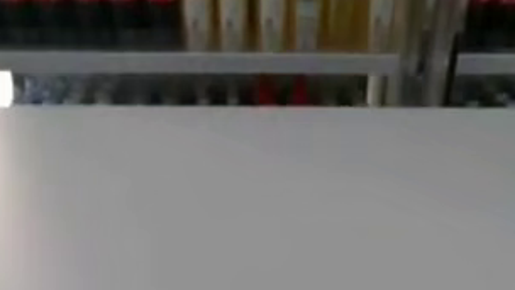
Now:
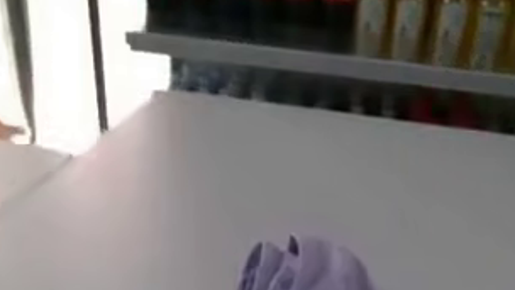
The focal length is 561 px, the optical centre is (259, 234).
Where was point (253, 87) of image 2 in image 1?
[96, 92]
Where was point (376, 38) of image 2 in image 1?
[205, 32]
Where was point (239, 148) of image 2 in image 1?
[54, 152]
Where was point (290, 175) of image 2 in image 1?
[103, 171]
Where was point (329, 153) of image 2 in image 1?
[143, 146]
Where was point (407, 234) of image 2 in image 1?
[210, 208]
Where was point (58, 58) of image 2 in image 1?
out of view
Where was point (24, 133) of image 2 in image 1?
out of view
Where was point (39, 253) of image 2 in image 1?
out of view
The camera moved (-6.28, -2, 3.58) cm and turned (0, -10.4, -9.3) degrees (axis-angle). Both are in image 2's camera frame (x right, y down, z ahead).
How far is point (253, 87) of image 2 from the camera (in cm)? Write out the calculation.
Same point in image 1: (96, 92)
Lens distortion: small
Without the rotation = (96, 92) rotated by (0, 10.4, 9.3) degrees = (226, 81)
Shift in x = 226 − 253 = -27 px
Pixels from centre = 226 − 259 = -33 px
Depth = (focal length × move right − pixels from centre × move ahead) ÷ shift = (561 × (-6.28) − (-33) × 3.58) ÷ (-27) = (-3523.08 − (-118.14)) ÷ (-27) = -3404.94 ÷ (-27) = 126.1 cm
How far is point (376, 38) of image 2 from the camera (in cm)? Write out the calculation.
Same point in image 1: (205, 32)
Lens distortion: small
Without the rotation = (205, 32) rotated by (0, 10.4, 9.3) degrees = (340, 33)
Shift in x = 340 − 376 = -36 px
Pixels from centre = 340 − 259 = 81 px
Depth = (focal length × move right − pixels from centre × move ahead) ÷ shift = (561 × (-6.28) − 81 × 3.58) ÷ (-36) = (-3523.08 − 289.98) ÷ (-36) = -3813.06 ÷ (-36) = 105.9 cm
